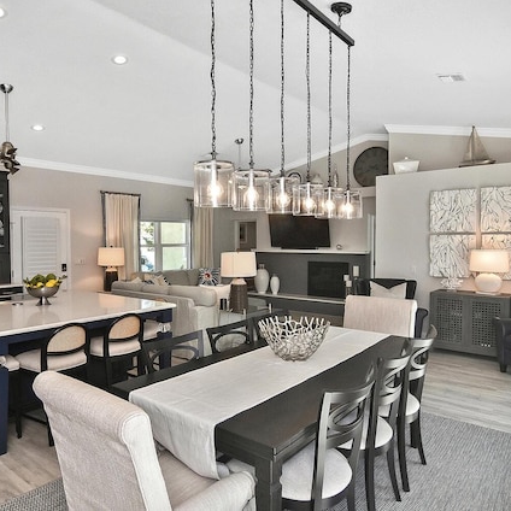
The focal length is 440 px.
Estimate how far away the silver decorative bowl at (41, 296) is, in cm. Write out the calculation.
Edge pixels: (26, 290), (59, 289)
Actual size ≈ 31.5 cm
Size in the image = √((59 - 26)² + (290 - 289)²) = 33 px
Depth = focal length · actual size / size in the image = 440 · 31.5 / 33 = 420.0 cm
